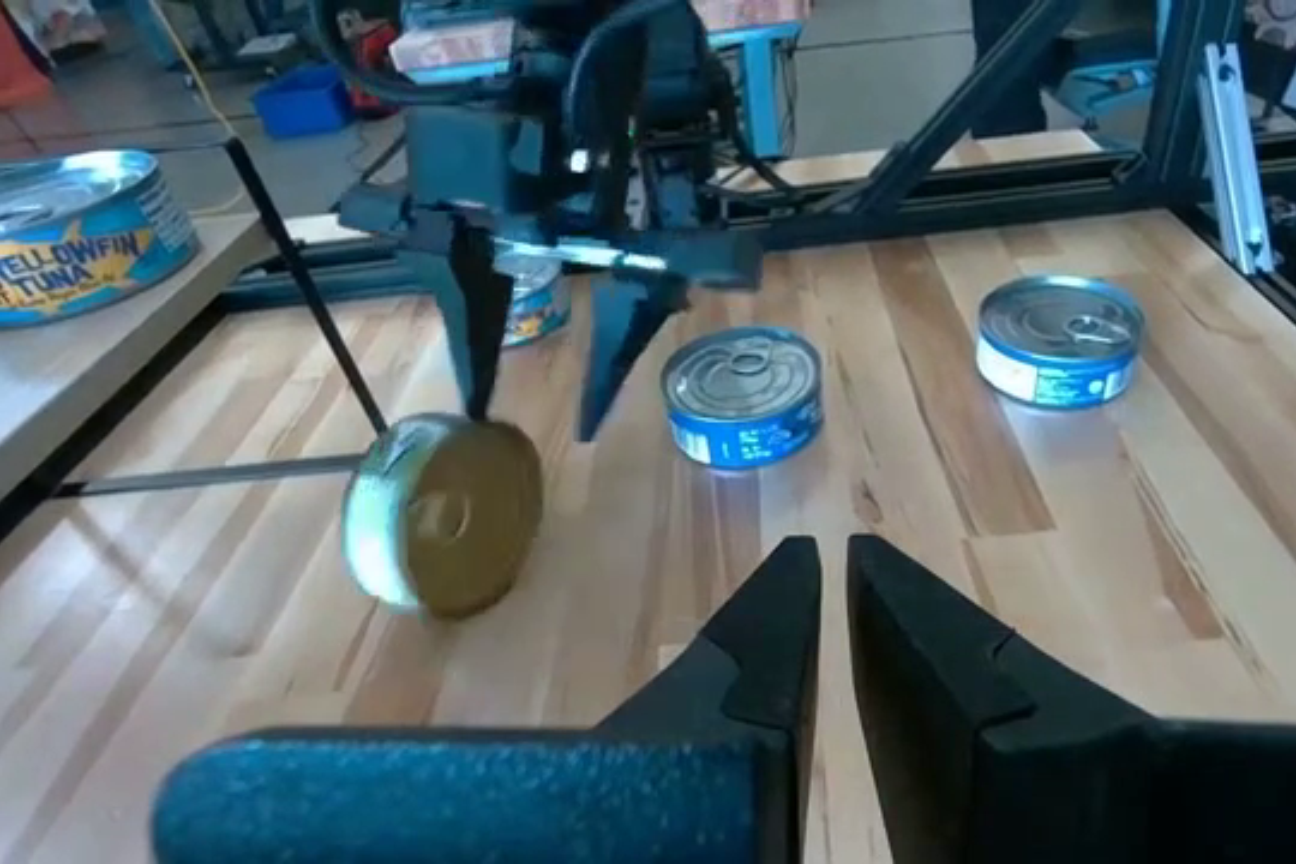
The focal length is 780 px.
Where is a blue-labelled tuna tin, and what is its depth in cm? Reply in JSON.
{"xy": [745, 373], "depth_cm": 41.0}
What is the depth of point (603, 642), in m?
0.322
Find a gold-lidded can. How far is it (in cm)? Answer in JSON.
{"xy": [445, 490], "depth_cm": 31.1}
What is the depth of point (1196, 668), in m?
0.285
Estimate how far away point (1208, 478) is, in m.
0.358
